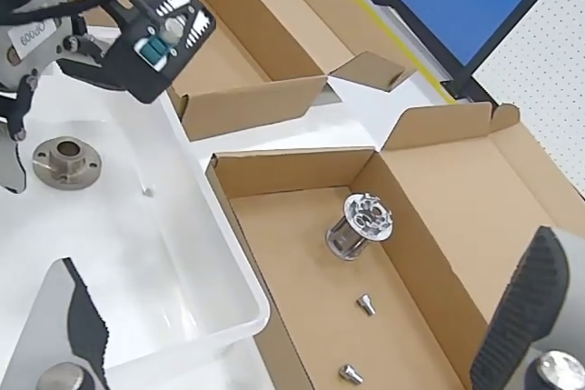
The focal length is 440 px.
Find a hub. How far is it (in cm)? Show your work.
Location: (64, 160)
Edge pixels: (66, 135), (66, 190)
Span in the image = 190 − 135 = 55 px
Actual span ≈ 4.8 cm
Depth = focal length × actual span ÷ span in the image = 440 × 4.8 ÷ 55 = 38.4 cm
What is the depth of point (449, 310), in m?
0.451
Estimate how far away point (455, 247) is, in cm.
46.0
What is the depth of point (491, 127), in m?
0.576
